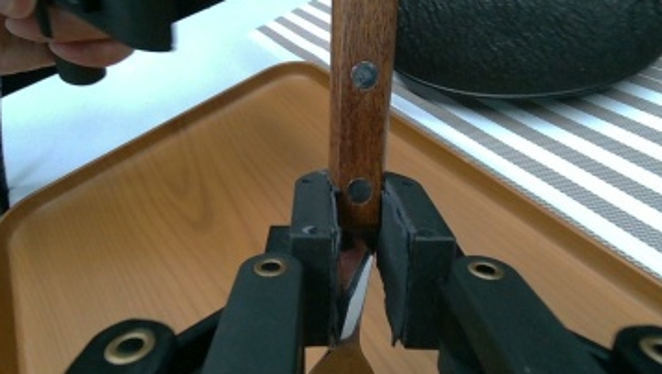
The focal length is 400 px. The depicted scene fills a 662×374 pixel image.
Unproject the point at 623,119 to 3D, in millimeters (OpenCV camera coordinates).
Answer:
(183, -42, 256)

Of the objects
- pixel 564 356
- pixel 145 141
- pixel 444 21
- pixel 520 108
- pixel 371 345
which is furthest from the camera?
pixel 444 21

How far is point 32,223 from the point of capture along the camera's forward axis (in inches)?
10.88

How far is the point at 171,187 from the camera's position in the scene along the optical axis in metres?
0.277

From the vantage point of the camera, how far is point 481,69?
29.7 centimetres

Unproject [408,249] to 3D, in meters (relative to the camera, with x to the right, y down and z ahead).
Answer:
(0.014, 0.011, 0.074)

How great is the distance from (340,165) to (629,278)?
0.547ft

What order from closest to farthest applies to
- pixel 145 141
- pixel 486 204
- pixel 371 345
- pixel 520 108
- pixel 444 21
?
pixel 371 345
pixel 486 204
pixel 520 108
pixel 145 141
pixel 444 21

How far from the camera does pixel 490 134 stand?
26.6 cm

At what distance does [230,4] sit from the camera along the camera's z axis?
0.479m

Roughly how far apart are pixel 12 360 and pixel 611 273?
0.299 m

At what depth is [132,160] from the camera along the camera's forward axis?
11.95 inches

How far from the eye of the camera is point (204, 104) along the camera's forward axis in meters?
0.321

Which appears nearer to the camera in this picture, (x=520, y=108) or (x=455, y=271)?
(x=455, y=271)

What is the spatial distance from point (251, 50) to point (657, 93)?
32.7 centimetres

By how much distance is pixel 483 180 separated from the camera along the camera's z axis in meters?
0.229

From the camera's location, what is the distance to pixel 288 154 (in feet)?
0.916

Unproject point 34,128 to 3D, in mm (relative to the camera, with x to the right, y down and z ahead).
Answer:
(-283, -56, 368)

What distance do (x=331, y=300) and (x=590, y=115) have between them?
25.9cm

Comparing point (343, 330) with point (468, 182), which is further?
point (468, 182)

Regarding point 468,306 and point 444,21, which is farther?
point 444,21

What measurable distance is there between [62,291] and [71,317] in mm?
22

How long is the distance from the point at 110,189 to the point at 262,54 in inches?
7.46
